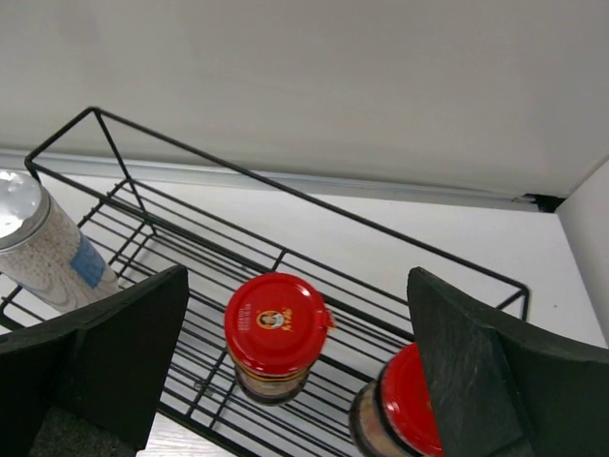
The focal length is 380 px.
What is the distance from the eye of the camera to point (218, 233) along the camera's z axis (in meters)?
0.58

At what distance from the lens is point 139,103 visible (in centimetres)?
55.6

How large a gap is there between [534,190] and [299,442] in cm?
56.7

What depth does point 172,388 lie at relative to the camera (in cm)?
46.3

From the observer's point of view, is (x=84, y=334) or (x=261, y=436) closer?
(x=84, y=334)

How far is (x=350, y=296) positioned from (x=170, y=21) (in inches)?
16.52

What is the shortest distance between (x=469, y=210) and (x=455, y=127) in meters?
0.16

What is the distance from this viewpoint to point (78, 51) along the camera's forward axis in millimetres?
488

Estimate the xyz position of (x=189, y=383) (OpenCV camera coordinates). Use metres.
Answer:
(-0.141, 0.191, 0.467)

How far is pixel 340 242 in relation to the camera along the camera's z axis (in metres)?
0.59

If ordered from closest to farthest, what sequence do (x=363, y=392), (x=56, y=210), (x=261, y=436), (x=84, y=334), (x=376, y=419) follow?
(x=84, y=334)
(x=376, y=419)
(x=56, y=210)
(x=363, y=392)
(x=261, y=436)

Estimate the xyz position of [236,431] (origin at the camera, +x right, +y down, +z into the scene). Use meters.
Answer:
(-0.079, 0.237, 0.443)

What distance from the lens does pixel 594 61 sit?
0.45 m

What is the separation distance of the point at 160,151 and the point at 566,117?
628 mm

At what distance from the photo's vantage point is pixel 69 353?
79mm

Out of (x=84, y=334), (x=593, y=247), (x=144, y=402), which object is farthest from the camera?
(x=593, y=247)

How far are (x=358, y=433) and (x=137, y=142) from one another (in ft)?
1.82

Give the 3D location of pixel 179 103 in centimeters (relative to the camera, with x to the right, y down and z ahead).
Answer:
(-18.1, -18.2, 55.1)

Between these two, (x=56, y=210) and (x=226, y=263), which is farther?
(x=226, y=263)

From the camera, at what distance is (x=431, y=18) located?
42.1 cm

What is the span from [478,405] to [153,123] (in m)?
0.61

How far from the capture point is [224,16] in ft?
1.43

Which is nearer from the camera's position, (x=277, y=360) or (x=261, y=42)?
(x=277, y=360)
